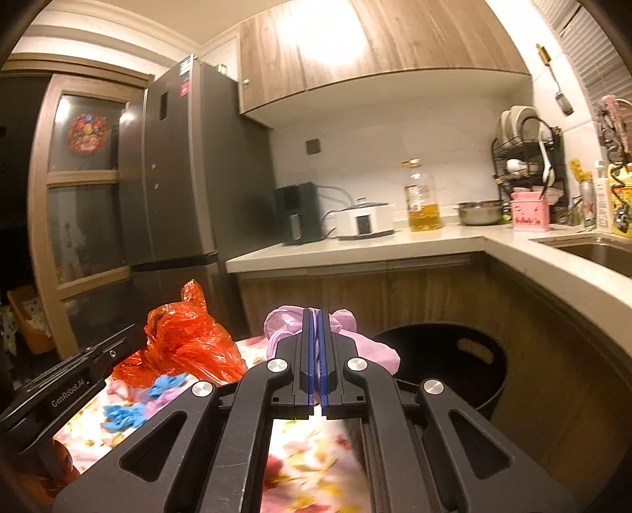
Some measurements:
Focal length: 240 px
(1) How far is the wooden-fronted counter at (395, 241) from where the picture was taken?
Solution: Around 806 mm
(2) Can you tell if the white cooker at (367, 221) is closer to the camera than the red plastic bag at (182, 343)?
Solution: Nope
(3) What's the range from the camera to the oil bottle at (423, 197)?
Solution: Around 1005 mm
(4) I'm trying to tell which is farther from the camera, the tall grey fridge at (190, 178) or the black trash bin at (450, 363).
Solution: The tall grey fridge
